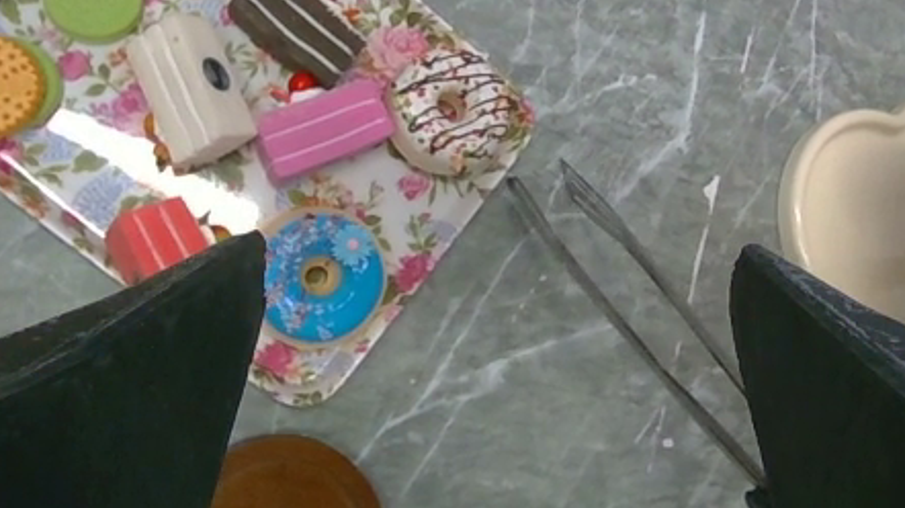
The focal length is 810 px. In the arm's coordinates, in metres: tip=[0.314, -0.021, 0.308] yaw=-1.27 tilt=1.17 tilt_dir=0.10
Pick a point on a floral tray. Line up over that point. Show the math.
Floral tray: at (82, 166)
Where the gripper would land: (289, 316)
Offset right in the image ≈ -0.098 m
Offset up in the image ≈ 0.068 m
Image right, in the arm's axes = (cos(yaw), sin(yaw)) = (cos(-1.27), sin(-1.27)) = (0.296, -0.955)
Image up, in the arm's axes = (-sin(yaw), cos(yaw)) = (0.955, 0.296)
Move = offset right * image right + offset up * image up = -0.098 * (0.296, -0.955) + 0.068 * (0.955, 0.296) = (0.036, 0.114) m
Goal = tip + move = (0.314, -0.021) + (0.036, 0.114) = (0.350, 0.093) m
Length of the move = sqrt(0.036^2 + 0.114^2) = 0.120 m
Lined up already (within 0.02 m)? 0.120 >= 0.02, so no
